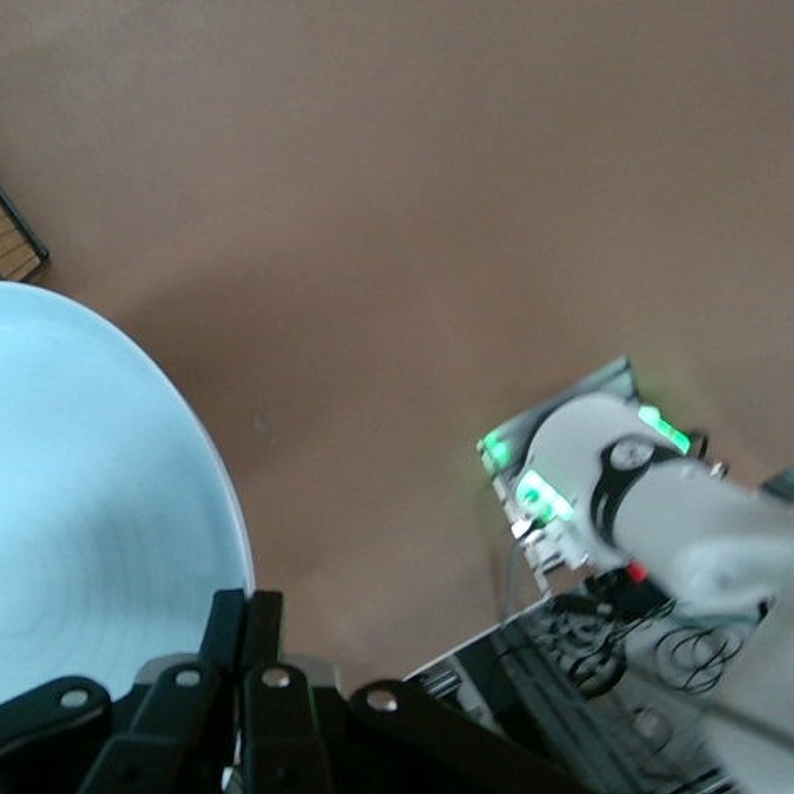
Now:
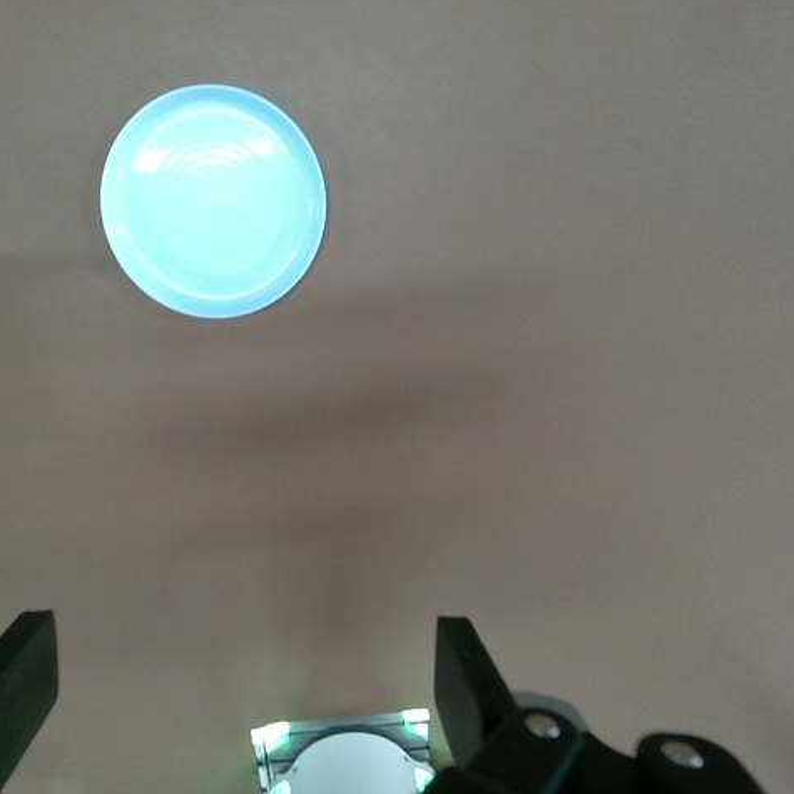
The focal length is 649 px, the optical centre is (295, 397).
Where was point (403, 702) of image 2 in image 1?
[603, 355]
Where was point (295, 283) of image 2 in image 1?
out of view
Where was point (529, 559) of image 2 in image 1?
[675, 153]
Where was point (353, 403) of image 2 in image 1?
[469, 50]
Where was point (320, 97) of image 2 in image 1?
out of view
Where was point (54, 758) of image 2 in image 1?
[306, 550]
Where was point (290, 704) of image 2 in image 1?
[502, 400]
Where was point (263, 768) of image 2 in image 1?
[497, 479]
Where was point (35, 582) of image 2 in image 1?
[231, 376]
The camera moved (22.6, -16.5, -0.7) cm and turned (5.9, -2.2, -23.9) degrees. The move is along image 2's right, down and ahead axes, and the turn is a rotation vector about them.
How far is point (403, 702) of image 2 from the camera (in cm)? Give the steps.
In image 1: (603, 355)
Lens distortion: small
With the camera's turn undone = (603, 355) rotated by (-5.9, 2.2, 23.9) degrees = (613, 557)
Parallax in x = 613 - 403 = 210 px
Pixels from centre = 613 - 295 = 318 px
Depth = (focal length * move right - pixels from centre * move ahead) / parallax = (649 * 22.6 - 318 * (-0.7)) / 210 = (14667.4 - (-222.6)) / 210 = 14890 / 210 = 70.9 cm
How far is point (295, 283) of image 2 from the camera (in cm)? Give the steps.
In image 1: out of view, so can't triangulate
Depth by eye: about 55.8 cm
